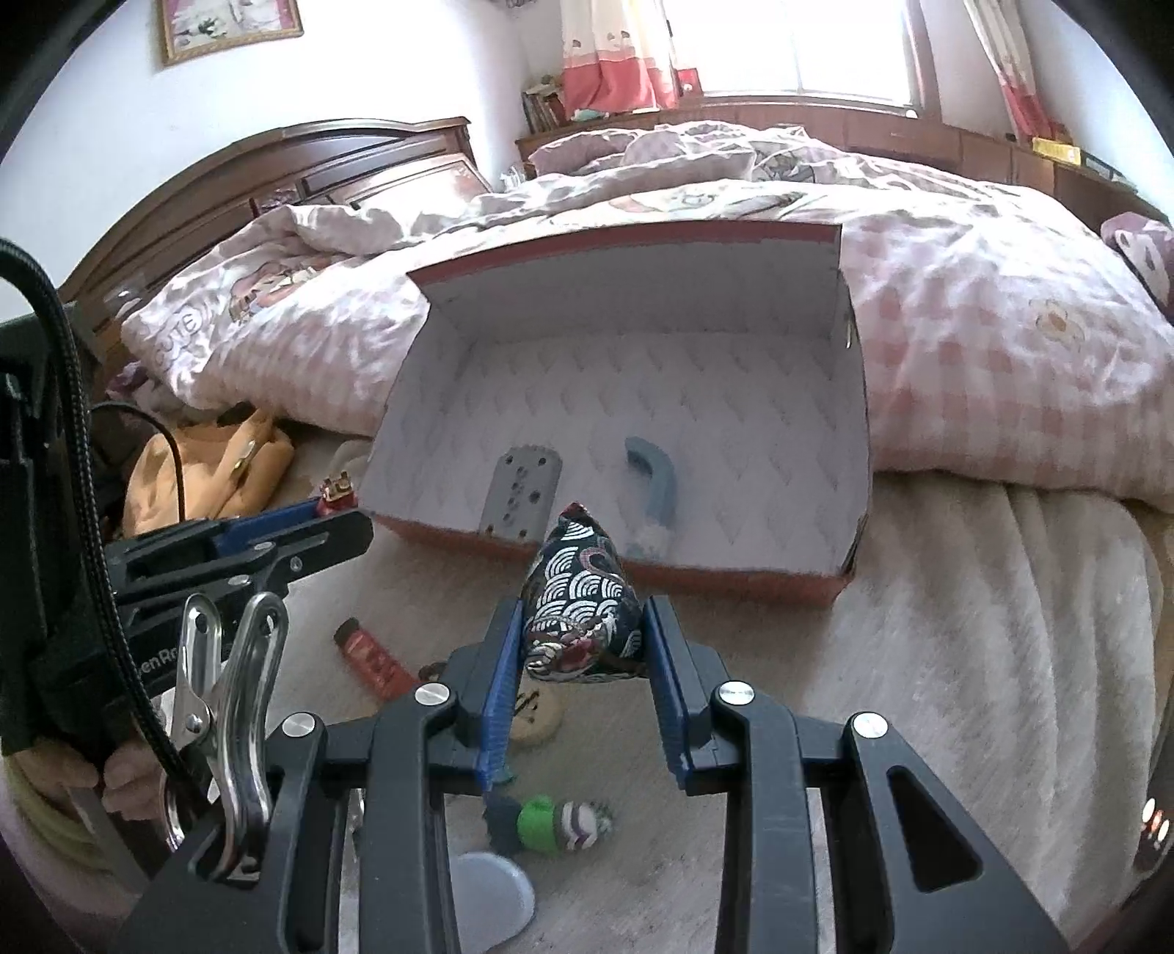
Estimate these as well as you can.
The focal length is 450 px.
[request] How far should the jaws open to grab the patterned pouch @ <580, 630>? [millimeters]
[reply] about 30 millimeters
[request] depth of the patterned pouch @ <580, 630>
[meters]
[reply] about 0.103 meters
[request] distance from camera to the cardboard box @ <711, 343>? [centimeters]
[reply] about 27.1 centimeters
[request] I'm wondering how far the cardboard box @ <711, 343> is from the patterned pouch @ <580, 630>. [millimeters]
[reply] about 226 millimeters
